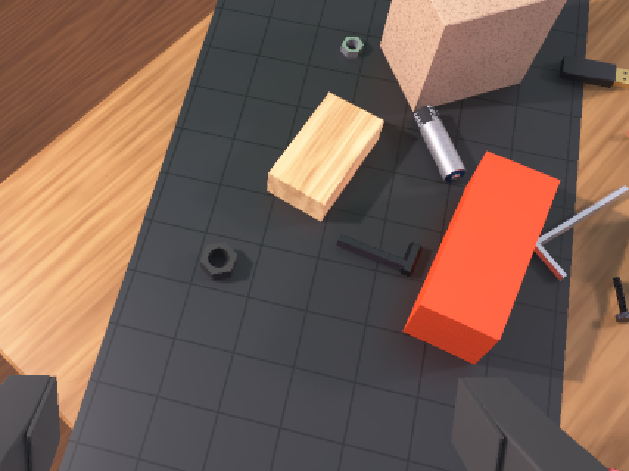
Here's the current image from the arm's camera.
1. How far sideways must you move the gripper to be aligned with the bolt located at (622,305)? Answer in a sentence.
The TCP must translate sideways to align with the bolt located at (622,305), by 8.9 inches to the right.
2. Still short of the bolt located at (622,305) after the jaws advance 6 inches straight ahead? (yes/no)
Yes
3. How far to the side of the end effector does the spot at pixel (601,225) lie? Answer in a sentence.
The off-center distance of the spot at pixel (601,225) from the gripper centerline is 9.0 inches to the right.
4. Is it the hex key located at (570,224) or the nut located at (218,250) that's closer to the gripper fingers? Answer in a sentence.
The jaws are nearer to one of the hex key located at (570,224) and the nut located at (218,250), namely the nut.
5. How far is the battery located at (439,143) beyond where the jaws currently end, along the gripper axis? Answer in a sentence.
Along the tool axis, the battery located at (439,143) sits beyond the tool tip by 12.8 inches.
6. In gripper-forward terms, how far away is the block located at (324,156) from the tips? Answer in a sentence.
The approach-axis offset between the TCP and the block located at (324,156) is 12.3 inches.
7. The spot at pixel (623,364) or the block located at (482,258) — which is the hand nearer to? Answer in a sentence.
Weighing the spot at pixel (623,364) against the block located at (482,258), the one closer to the hand is the block located at (482,258).
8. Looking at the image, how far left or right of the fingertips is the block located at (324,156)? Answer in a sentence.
The lateral move that lines the hand up with the block located at (324,156) is 2.4 inches to the right.
